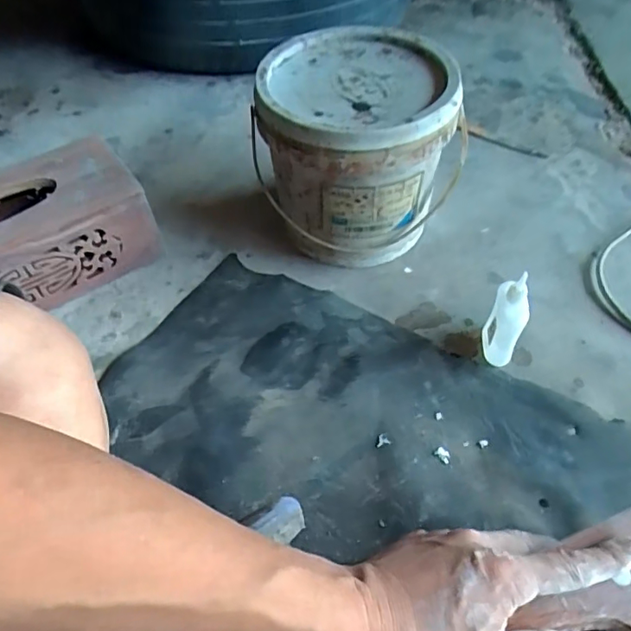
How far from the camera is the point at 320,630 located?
0.233 metres

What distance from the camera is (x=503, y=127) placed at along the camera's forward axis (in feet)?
2.376

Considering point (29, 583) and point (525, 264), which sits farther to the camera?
point (525, 264)

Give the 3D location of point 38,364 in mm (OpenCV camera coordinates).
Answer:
(-135, 24, 261)

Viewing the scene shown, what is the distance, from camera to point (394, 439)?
0.448 metres

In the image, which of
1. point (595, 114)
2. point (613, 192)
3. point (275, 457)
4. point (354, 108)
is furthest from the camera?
point (595, 114)

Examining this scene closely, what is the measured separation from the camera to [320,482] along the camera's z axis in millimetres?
430

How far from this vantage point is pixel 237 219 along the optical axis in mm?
649

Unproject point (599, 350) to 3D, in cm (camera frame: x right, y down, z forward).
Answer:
(27.0, 3.3, 51.2)

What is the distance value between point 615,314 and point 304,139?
352mm

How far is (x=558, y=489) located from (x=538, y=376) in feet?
0.353

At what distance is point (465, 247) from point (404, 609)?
420 millimetres

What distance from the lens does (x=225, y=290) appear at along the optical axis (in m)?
0.570

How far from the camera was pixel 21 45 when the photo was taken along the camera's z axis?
97.8cm

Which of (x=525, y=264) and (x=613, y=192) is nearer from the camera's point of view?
(x=525, y=264)

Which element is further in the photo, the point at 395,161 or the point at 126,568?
the point at 395,161

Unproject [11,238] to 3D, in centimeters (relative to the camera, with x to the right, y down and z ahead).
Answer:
(-28.0, -7.1, 49.5)

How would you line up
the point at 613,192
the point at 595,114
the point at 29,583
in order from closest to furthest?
1. the point at 29,583
2. the point at 613,192
3. the point at 595,114

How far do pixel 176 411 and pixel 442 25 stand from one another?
788 mm

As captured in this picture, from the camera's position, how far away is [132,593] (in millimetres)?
196

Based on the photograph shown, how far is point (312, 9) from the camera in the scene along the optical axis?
78.3 centimetres

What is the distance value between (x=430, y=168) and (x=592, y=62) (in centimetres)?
55.1

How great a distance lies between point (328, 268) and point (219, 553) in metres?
0.394
